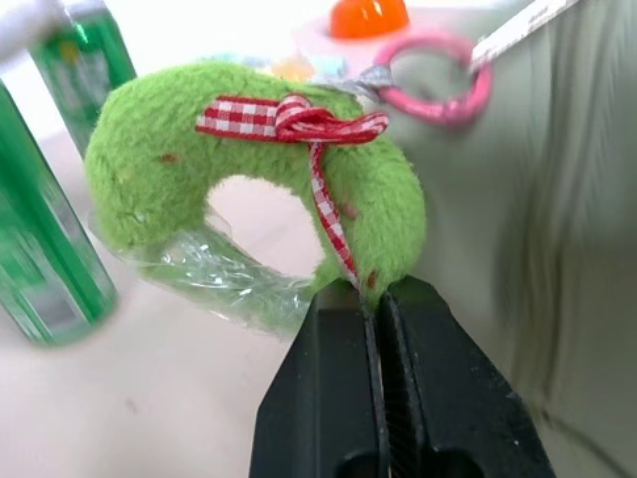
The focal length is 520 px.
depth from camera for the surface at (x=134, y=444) It's 0.227 m away.
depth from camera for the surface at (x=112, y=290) It's 0.301 m away.
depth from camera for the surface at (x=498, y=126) It's 0.105 m away.
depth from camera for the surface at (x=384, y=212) It's 0.087 m away.
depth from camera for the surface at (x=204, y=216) It's 0.109 m away.
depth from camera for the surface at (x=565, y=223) It's 0.100 m away.
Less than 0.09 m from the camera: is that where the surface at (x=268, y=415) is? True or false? true
